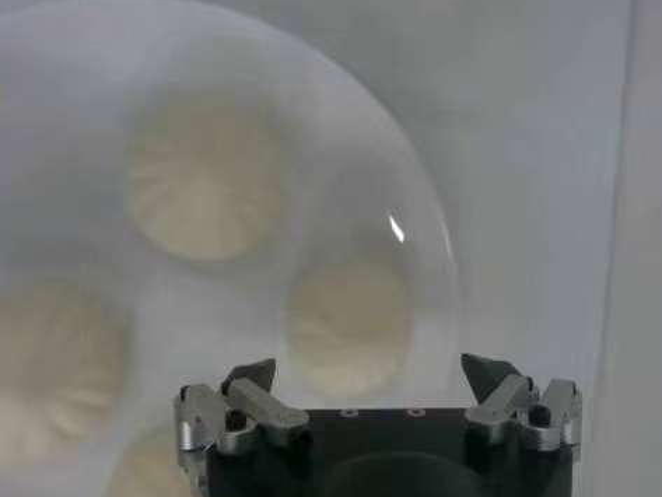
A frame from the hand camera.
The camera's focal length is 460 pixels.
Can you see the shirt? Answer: nope
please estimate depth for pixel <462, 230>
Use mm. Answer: 316 millimeters
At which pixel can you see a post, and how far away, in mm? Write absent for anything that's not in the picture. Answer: absent
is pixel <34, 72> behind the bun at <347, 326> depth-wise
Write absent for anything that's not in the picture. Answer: nope
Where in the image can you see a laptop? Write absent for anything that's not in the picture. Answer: absent
